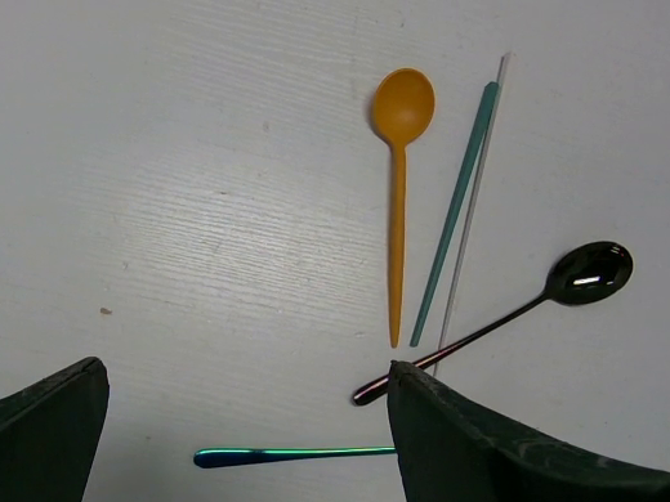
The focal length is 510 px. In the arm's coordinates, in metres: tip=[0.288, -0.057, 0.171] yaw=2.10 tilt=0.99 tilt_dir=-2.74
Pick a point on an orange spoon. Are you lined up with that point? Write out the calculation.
Orange spoon: at (403, 106)
Going straight down, the gripper lands at: (207, 365)
Gap right in the picture ≈ 0.122 m
Gap up in the picture ≈ 0.166 m
Picture right, in the arm's axes = (cos(yaw), sin(yaw)) = (cos(2.10), sin(2.10)) = (-0.505, 0.863)
Picture up, in the arm's axes = (-sin(yaw), cos(yaw)) = (-0.863, -0.505)
Move = gap right × picture right + gap up × picture up = 0.122 × (-0.505, 0.863) + 0.166 × (-0.863, -0.505) = (-0.205, 0.021) m
Target = tip + move = (0.288, -0.057) + (-0.205, 0.021) = (0.083, -0.036) m
Distance to move = √((-0.205)² + 0.021²) = 0.206 m
Lined up (within 0.02 m)? 0.206 ≥ 0.02, so no
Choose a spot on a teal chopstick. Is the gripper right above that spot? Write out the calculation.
Teal chopstick: at (488, 95)
Going straight down, the gripper lands at: (207, 365)
Gap right in the picture ≈ 0.189 m
Gap up in the picture ≈ 0.183 m
Picture right, in the arm's axes = (cos(yaw), sin(yaw)) = (cos(2.10), sin(2.10)) = (-0.505, 0.863)
Picture up, in the arm's axes = (-sin(yaw), cos(yaw)) = (-0.863, -0.505)
Move = gap right × picture right + gap up × picture up = 0.189 × (-0.505, 0.863) + 0.183 × (-0.863, -0.505) = (-0.253, 0.071) m
Target = tip + move = (0.288, -0.057) + (-0.253, 0.071) = (0.035, 0.014) m
Distance to move = √((-0.253)² + 0.071²) = 0.263 m
Lined up (within 0.02 m)? 0.263 ≥ 0.02, so no
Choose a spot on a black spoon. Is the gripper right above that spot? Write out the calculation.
Black spoon: at (595, 270)
Going straight down, the gripper lands at: (207, 365)
Gap right in the picture ≈ 0.252 m
Gap up in the picture ≈ 0.060 m
Picture right, in the arm's axes = (cos(yaw), sin(yaw)) = (cos(2.10), sin(2.10)) = (-0.505, 0.863)
Picture up, in the arm's axes = (-sin(yaw), cos(yaw)) = (-0.863, -0.505)
Move = gap right × picture right + gap up × picture up = 0.252 × (-0.505, 0.863) + 0.060 × (-0.863, -0.505) = (-0.179, 0.187) m
Target = tip + move = (0.288, -0.057) + (-0.179, 0.187) = (0.109, 0.130) m
Distance to move = √((-0.179)² + 0.187²) = 0.259 m
Lined up (within 0.02 m)? 0.259 ≥ 0.02, so no
